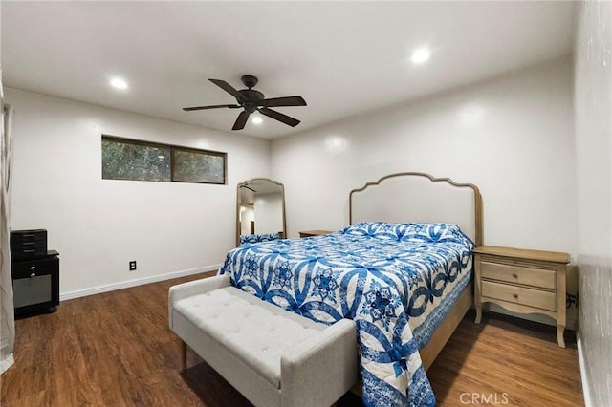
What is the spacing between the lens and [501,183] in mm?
2789

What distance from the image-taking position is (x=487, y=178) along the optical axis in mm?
2879

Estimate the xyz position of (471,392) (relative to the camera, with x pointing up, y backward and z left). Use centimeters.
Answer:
(-117, -164, -103)

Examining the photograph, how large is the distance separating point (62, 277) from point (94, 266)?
322 millimetres

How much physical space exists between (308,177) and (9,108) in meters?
3.76

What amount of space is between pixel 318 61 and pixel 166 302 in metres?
3.20

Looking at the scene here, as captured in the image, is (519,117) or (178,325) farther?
(519,117)

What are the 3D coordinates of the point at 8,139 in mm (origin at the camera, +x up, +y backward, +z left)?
(625, -2586, 2926)

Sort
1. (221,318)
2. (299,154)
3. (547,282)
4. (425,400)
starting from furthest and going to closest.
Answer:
(299,154) → (547,282) → (221,318) → (425,400)

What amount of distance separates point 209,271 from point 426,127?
4.08 meters

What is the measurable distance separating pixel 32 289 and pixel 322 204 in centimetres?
379

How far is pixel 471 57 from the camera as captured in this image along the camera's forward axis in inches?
96.3

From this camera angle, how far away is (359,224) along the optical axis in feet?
11.9

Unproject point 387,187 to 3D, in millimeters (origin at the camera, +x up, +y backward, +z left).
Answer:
(220, -3666, -1139)

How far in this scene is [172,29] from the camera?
2.02 m

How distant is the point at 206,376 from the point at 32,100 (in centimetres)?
372

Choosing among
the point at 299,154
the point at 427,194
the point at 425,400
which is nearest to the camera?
the point at 425,400

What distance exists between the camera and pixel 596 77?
1099 mm

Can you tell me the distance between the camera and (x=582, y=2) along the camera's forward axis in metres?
1.48

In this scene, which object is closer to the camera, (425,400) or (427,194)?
(425,400)

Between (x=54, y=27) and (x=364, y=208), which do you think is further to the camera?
(x=364, y=208)

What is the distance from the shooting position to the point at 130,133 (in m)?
3.81

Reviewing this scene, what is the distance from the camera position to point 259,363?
128 centimetres
